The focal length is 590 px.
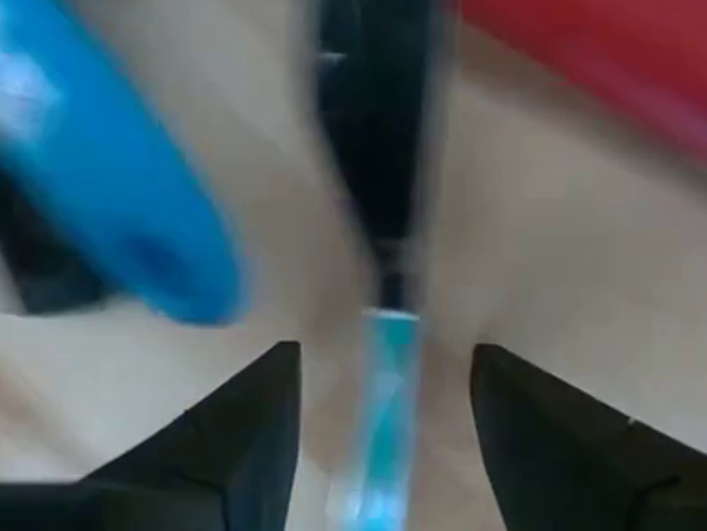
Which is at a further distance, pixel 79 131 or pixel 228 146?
pixel 228 146

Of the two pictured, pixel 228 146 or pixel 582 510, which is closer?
pixel 582 510

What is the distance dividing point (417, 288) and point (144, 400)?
2.40 inches

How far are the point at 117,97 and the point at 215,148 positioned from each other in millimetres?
37

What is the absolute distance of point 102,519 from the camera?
0.04m

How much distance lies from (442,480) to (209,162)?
0.08 m

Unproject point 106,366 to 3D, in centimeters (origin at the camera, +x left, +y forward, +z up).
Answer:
(5.1, 11.9, -2.1)

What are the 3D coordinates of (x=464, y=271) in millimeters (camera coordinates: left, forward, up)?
(-20, 108, -1)

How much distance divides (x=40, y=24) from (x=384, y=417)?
0.264ft

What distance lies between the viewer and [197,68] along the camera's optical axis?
10.2 centimetres

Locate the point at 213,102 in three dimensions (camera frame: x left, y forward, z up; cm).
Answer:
(2.5, 10.3, 2.9)

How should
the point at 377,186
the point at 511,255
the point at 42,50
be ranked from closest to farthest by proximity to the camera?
the point at 42,50 < the point at 377,186 < the point at 511,255

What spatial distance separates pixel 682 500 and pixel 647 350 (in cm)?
5.9

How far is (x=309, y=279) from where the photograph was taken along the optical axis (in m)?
0.11

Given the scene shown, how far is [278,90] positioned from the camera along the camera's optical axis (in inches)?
4.00

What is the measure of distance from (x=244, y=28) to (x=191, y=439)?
0.07 m

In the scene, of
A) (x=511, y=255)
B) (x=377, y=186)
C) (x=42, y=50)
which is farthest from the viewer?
(x=511, y=255)

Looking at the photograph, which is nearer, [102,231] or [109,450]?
[102,231]

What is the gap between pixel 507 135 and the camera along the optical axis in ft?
0.33

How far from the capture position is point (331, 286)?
4.35 inches

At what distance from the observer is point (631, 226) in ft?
0.34

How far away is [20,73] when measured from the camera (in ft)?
0.22

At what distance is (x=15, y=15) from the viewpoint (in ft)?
0.22
